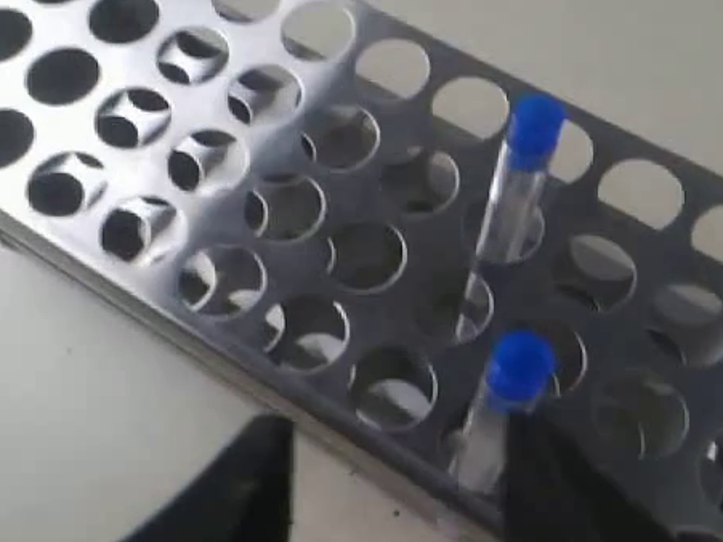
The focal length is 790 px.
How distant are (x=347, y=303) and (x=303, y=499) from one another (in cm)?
9.5

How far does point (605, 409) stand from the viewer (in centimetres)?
18.2

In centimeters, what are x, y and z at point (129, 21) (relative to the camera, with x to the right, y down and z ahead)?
(-7.0, -7.6, 24.5)

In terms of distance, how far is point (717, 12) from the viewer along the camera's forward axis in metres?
0.328

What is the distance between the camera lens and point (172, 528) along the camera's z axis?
0.278 ft

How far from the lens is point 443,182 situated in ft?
0.698

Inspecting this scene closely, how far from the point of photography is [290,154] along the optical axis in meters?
0.215

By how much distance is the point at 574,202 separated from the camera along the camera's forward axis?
0.662 feet

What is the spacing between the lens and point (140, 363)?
285 mm

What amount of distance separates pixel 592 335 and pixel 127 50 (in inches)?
6.04

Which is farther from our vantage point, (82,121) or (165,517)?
(82,121)

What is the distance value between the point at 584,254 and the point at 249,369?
0.089 meters

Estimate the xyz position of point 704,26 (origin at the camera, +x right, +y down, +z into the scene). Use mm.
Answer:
(144, -103, 325)

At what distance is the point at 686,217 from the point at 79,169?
0.161m

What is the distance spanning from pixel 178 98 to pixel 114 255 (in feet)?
0.162

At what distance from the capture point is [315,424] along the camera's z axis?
0.197m

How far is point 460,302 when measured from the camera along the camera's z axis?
0.197 metres

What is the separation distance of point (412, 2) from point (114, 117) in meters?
0.163

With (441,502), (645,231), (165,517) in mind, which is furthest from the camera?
(645,231)

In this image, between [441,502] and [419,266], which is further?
[419,266]

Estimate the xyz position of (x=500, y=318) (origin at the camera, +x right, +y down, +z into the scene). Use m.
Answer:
(0.034, 0.012, 0.192)

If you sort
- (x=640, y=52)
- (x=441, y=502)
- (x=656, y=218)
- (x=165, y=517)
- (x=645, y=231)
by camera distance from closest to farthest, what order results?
(x=165, y=517)
(x=441, y=502)
(x=645, y=231)
(x=656, y=218)
(x=640, y=52)

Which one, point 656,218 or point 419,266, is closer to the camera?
point 419,266
